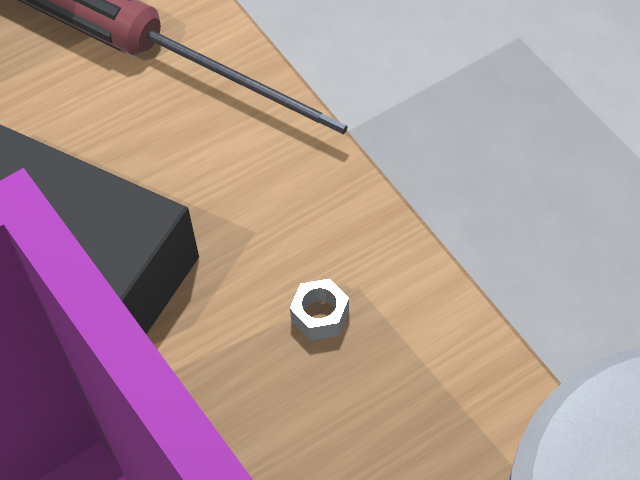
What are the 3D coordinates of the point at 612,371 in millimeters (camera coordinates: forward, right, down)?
(270, 61, 28)

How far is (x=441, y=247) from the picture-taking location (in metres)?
0.418

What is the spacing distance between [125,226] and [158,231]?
10 millimetres

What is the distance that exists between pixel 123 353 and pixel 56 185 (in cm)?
14.6

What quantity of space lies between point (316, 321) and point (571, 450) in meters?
0.145

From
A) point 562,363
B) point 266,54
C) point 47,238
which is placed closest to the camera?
point 47,238

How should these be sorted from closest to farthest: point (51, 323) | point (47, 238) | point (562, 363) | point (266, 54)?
point (47, 238), point (51, 323), point (266, 54), point (562, 363)

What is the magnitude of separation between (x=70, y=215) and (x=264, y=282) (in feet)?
0.214

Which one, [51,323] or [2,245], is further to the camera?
[51,323]

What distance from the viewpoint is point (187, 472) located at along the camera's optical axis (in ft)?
0.823

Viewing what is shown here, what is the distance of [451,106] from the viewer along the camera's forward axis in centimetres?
143.8

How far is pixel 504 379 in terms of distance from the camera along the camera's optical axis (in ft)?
1.284

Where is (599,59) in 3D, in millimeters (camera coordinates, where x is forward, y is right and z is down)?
(1466, 317, -205)

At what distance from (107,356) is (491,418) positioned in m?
0.155

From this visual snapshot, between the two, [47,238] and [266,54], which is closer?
[47,238]

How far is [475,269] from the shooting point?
1323mm

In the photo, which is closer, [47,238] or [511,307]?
[47,238]

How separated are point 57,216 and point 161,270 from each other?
0.365 ft

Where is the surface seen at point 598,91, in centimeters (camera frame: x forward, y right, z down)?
(144.1, 31.1, -16.6)

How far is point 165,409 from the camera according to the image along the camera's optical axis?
0.848 feet

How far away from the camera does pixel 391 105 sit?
4.731 ft

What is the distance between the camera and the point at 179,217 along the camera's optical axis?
1.285ft

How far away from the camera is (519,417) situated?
1.262ft
